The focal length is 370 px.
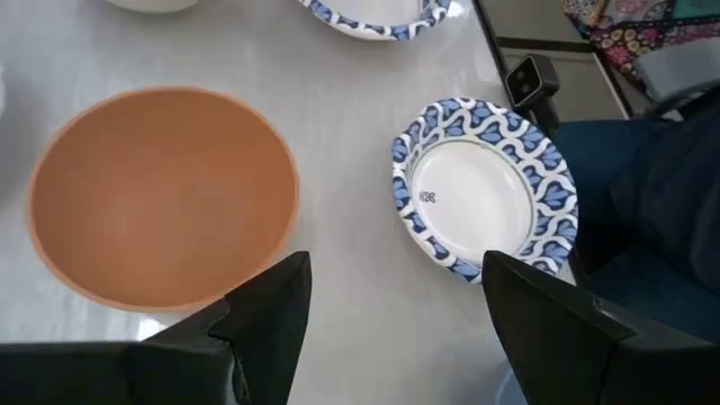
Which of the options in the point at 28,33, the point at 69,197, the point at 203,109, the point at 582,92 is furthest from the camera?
the point at 582,92

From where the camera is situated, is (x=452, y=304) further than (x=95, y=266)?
Yes

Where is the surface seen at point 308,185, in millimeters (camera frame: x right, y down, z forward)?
(-49, -20, 330)

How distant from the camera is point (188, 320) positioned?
0.066 metres

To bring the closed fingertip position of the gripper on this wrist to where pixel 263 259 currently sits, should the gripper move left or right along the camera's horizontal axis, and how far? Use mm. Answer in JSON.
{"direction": "left", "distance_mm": 76}

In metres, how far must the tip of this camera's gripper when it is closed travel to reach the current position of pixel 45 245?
0.195

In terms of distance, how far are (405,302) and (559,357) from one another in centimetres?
24.8

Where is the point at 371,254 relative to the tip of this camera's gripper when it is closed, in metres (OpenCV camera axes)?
(-0.003, 0.023, 0.212)

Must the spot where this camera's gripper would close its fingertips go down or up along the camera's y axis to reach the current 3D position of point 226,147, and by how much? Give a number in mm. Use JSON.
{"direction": "up", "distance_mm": 65}

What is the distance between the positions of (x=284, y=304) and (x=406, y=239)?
0.264 meters

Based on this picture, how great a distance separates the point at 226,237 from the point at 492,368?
247mm

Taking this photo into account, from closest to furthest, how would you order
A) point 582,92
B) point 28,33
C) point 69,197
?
point 69,197, point 28,33, point 582,92

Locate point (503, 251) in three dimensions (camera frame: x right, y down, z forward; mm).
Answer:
(136, 43, 353)

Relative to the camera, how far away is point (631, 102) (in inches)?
83.84

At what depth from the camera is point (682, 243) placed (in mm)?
577

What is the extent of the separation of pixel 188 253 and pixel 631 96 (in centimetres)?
265.3

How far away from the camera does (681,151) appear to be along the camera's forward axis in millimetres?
608

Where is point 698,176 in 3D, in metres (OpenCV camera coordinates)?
(0.534, -0.050, 0.575)

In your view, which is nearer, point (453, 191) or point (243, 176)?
point (243, 176)

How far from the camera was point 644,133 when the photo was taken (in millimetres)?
710

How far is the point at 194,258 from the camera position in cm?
26.7

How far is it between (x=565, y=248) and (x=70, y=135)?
38.0 centimetres

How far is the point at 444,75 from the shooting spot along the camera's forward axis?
0.429 meters

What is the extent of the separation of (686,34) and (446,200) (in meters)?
2.527

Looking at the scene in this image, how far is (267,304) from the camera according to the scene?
0.072m

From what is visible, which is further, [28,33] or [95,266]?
[28,33]

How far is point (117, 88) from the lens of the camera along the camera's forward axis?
1.026 ft
